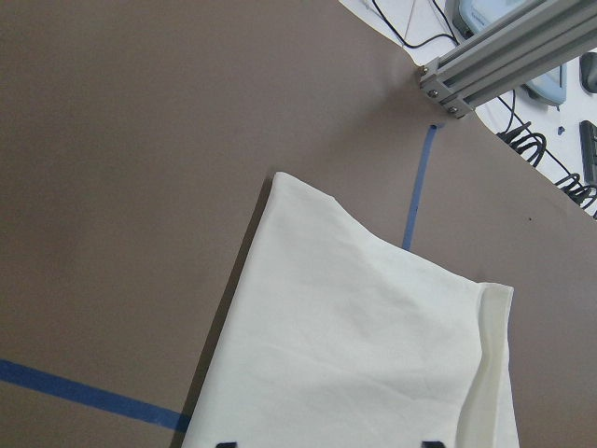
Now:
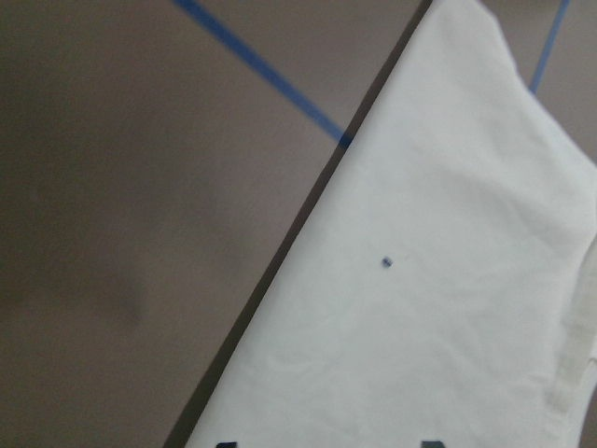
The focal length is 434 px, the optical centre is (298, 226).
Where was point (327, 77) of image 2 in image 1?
[181, 344]
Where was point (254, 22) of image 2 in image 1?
[86, 328]
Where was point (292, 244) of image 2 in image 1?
out of view
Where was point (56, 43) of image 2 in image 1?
out of view
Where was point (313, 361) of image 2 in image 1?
out of view
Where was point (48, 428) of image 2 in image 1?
out of view
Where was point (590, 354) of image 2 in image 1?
out of view
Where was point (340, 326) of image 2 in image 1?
out of view
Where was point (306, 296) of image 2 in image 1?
out of view
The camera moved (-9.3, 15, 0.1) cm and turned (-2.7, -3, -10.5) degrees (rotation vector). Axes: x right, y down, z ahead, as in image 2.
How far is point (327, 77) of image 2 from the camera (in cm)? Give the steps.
In image 1: (181, 344)
Lens distortion: small
With the camera's turn undone = (181, 344) rotated by (2.7, 3, 10.5) degrees = (189, 300)
Disparity in y = 300 - 77 = 223 px
Pixels from centre = 300 - 226 = 74 px
Depth = (focal length × move down - pixels from centre × move ahead) / disparity = (434 × 15 - 74 × 0.1) / 223 = (6510 - 7.4) / 223 = 6502.6 / 223 = 29.2 cm
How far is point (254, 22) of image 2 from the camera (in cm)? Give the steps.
In image 1: (86, 328)
Lens distortion: small
With the camera's turn undone = (86, 328) rotated by (2.7, 3, 10.5) degrees = (102, 268)
Disparity in y = 268 - 22 = 246 px
Pixels from centre = 268 - 226 = 42 px
Depth = (focal length × move down - pixels from centre × move ahead) / disparity = (434 × 15 - 42 × 0.1) / 246 = (6510 - 4.2) / 246 = 6505.8 / 246 = 26.4 cm
